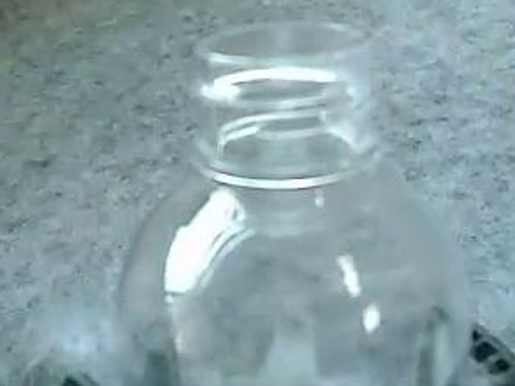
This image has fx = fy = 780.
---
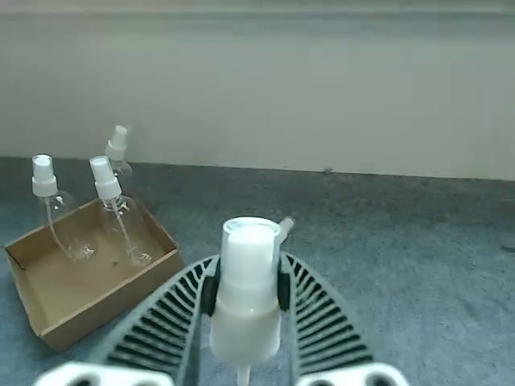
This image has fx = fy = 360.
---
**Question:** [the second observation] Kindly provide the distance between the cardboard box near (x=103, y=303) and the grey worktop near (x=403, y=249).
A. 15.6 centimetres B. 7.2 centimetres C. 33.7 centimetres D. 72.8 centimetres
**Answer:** C.

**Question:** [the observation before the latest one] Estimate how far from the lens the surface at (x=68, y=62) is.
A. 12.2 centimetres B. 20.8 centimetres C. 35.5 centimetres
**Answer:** C.

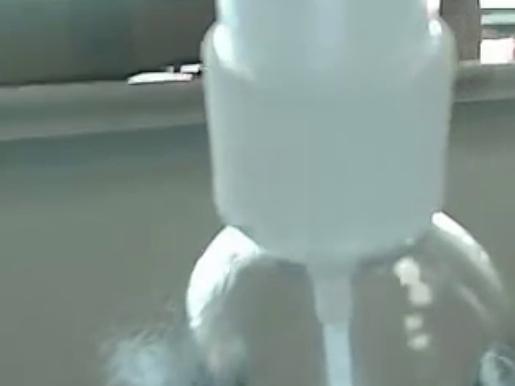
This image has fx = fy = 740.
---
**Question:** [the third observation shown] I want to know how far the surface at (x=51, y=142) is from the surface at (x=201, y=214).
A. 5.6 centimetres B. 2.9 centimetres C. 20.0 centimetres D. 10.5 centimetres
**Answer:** D.

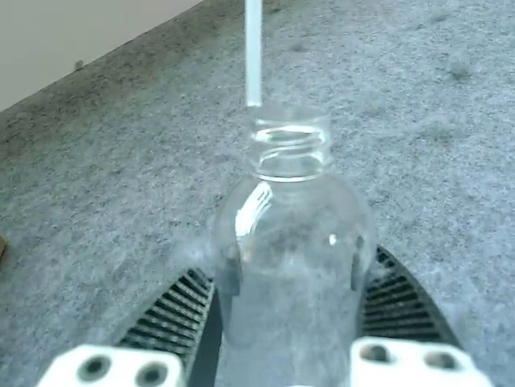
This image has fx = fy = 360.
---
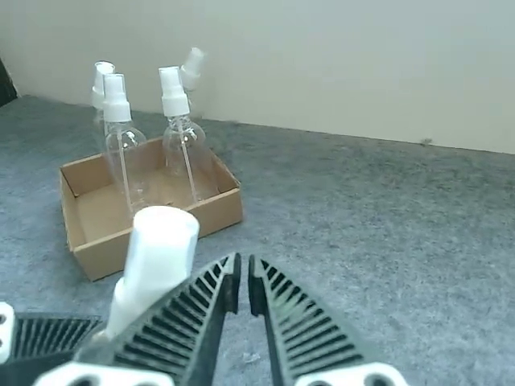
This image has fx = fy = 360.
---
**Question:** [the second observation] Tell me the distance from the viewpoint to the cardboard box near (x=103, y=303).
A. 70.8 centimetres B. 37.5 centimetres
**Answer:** B.

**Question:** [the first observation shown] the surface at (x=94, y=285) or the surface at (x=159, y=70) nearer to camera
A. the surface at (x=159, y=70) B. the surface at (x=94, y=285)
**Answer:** B.

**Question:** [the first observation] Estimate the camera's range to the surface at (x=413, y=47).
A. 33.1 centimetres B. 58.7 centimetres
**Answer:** A.

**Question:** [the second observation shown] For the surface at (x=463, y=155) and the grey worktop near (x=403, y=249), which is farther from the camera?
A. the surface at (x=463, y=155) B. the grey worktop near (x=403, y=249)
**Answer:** A.

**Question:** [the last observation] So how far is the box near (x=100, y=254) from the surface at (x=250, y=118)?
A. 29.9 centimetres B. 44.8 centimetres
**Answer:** A.

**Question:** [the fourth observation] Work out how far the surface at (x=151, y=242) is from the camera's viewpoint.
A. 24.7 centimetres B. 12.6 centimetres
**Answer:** A.

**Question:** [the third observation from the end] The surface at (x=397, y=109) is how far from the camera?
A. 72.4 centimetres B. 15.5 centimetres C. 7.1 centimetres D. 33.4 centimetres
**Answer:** C.

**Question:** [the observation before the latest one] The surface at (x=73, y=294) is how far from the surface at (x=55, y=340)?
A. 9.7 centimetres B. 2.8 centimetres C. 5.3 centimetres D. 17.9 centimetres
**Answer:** B.

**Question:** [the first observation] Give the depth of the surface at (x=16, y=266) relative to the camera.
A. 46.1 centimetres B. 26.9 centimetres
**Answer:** B.

